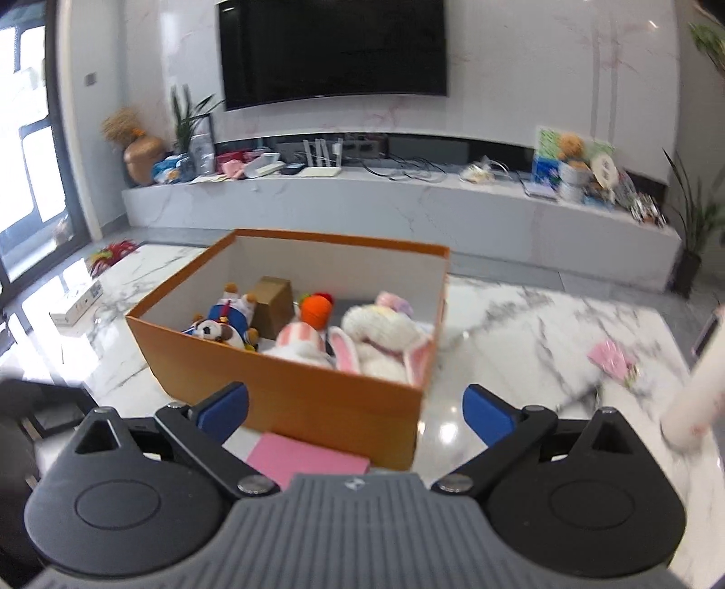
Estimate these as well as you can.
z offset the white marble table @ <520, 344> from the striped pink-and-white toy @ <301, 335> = 6.9 cm
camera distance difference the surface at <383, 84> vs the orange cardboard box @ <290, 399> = 102.1 cm
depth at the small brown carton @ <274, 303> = 40.5 cm
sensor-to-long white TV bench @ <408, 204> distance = 143.7 cm
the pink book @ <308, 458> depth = 27.3 cm
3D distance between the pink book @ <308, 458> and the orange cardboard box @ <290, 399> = 6.1 cm
